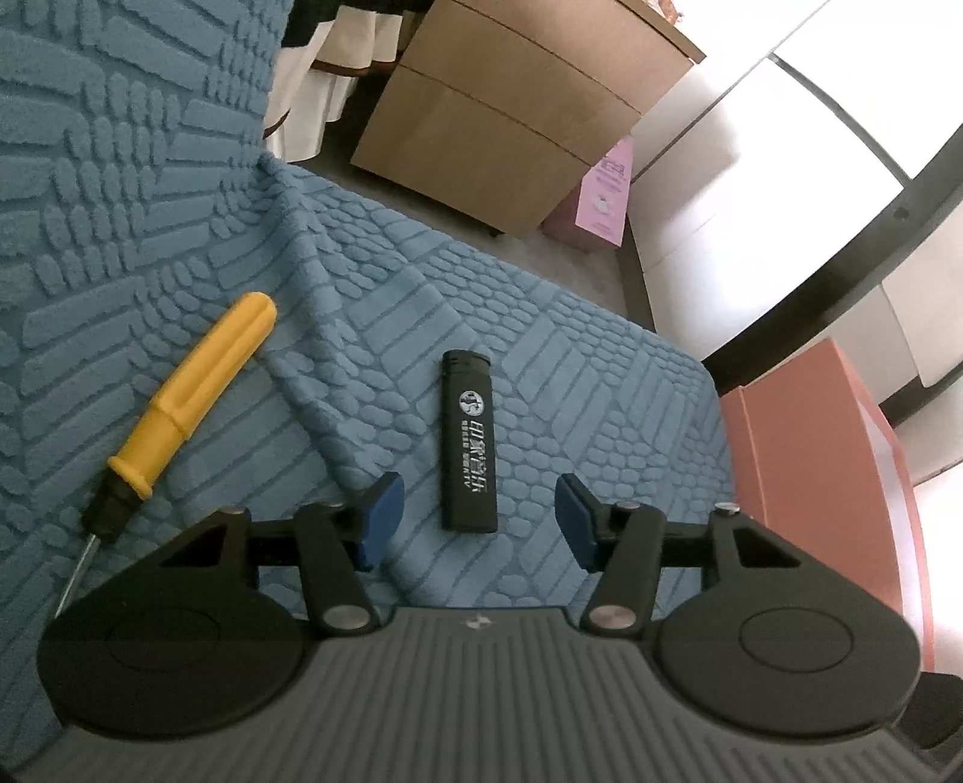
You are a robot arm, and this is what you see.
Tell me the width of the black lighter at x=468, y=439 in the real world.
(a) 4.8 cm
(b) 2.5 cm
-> b
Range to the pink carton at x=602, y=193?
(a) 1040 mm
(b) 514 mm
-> a
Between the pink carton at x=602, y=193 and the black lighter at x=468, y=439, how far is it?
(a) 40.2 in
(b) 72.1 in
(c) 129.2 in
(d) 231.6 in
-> a
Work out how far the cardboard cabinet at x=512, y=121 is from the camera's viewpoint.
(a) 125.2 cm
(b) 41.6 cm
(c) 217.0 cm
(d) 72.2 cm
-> d
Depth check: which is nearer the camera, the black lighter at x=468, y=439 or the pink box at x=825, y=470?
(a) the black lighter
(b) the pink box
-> a
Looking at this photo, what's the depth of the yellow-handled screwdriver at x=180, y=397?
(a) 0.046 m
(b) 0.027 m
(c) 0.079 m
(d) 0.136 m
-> d
